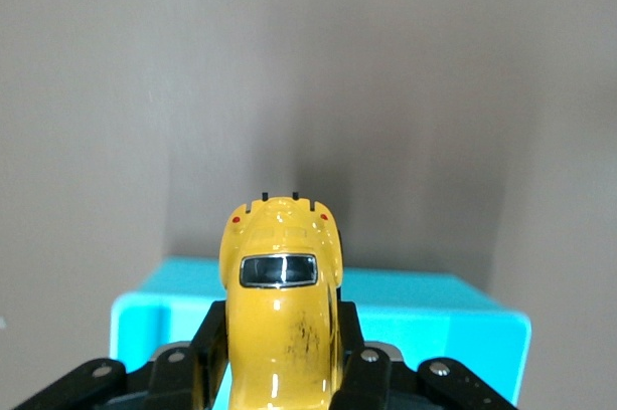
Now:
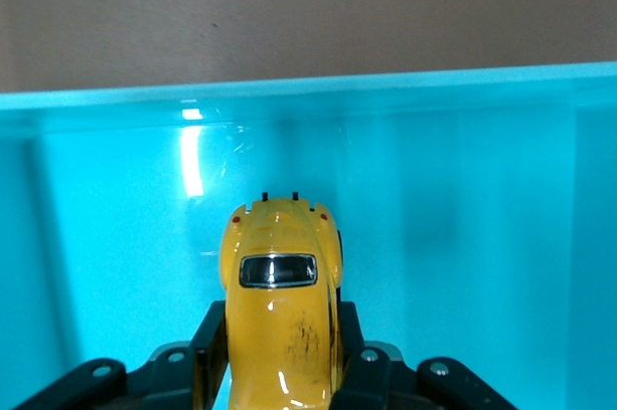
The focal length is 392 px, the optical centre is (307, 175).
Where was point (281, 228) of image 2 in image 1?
moved
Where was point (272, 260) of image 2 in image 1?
moved
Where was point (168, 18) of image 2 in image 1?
hidden
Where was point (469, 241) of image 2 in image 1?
hidden
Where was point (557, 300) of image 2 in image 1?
hidden
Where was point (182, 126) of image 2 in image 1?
hidden
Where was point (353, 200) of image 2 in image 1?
hidden
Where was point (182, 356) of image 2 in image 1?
on the gripper
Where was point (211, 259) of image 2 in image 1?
hidden
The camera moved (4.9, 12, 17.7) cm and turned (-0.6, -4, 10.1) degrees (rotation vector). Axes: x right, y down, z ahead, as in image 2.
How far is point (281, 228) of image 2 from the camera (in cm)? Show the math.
Same point in image 1: it moved, so can't triangulate
Depth by eye ≈ 14.3 cm
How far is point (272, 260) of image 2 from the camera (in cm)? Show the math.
Same point in image 1: it moved, so can't triangulate
Depth by eye ≈ 13.5 cm
